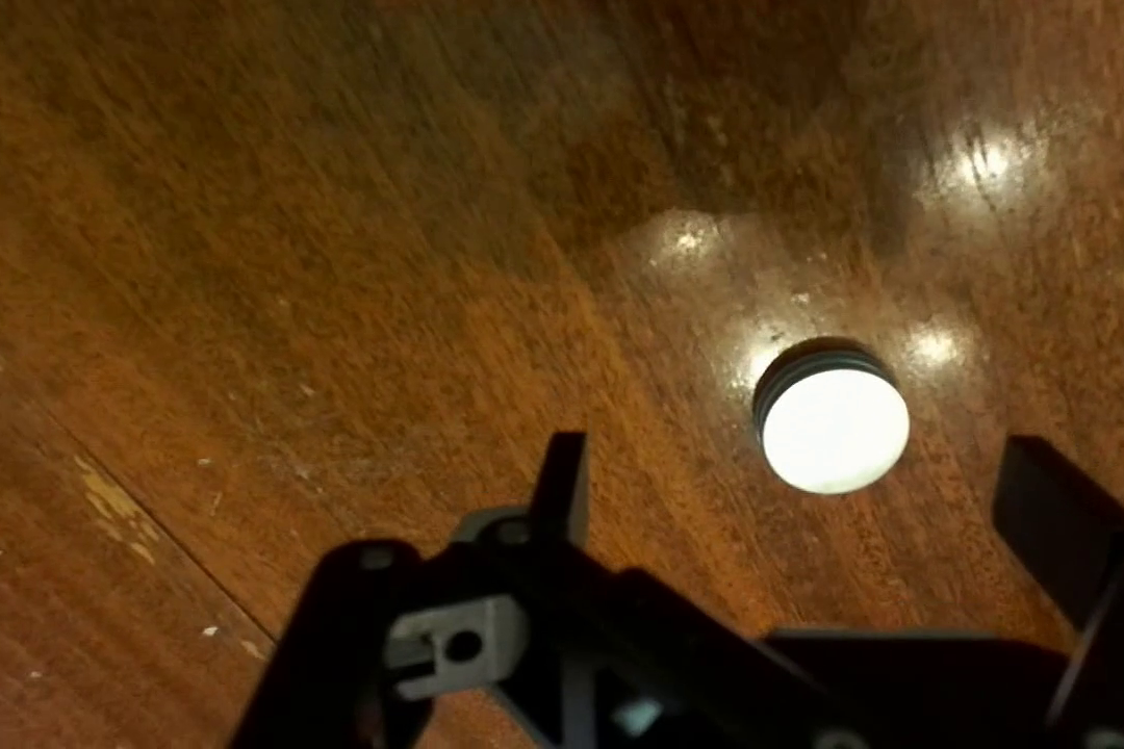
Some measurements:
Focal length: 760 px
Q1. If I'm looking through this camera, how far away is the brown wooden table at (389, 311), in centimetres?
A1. It's roughly 21.1 cm from the lens.

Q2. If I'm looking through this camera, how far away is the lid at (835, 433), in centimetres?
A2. It's roughly 21.6 cm from the lens.

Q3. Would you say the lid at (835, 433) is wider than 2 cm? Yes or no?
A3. Yes

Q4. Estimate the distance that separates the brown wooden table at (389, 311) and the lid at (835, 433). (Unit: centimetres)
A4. Best guess: 12.9 cm.

